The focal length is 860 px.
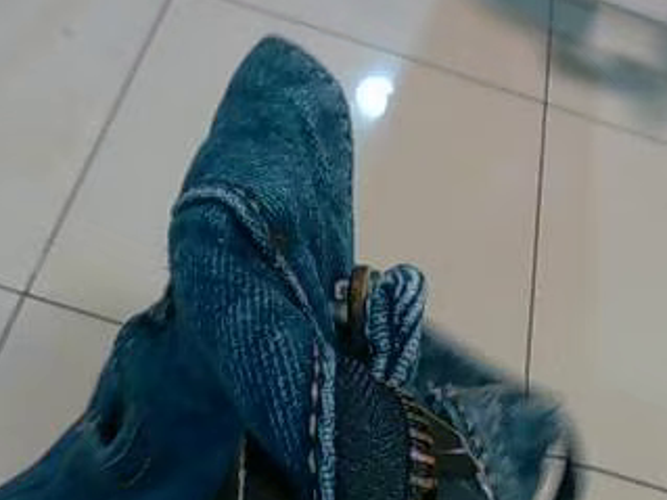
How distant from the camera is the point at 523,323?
3.325 feet

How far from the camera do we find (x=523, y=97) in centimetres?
124.9

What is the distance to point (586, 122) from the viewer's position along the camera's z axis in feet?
4.119

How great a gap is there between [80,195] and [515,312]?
0.519m

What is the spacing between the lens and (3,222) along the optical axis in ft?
2.992

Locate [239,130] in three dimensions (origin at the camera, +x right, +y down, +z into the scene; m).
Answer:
(-0.013, -0.017, 0.122)

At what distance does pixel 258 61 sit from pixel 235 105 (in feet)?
0.050

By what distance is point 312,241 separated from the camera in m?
0.108

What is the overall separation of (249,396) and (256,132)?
4.8 cm

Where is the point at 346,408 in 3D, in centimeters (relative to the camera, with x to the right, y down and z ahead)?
(0.1, 1.5, 8.2)

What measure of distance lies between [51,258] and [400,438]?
0.877 m

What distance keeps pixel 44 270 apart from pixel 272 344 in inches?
33.81

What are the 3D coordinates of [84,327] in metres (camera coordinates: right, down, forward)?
(-0.255, 0.079, 0.865)

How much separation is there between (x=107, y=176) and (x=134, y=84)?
15.3cm

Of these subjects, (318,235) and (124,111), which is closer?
(318,235)

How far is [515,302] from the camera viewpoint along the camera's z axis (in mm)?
1027

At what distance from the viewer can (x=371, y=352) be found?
103 millimetres

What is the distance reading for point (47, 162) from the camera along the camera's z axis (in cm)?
97.1

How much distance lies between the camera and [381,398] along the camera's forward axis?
8.3cm
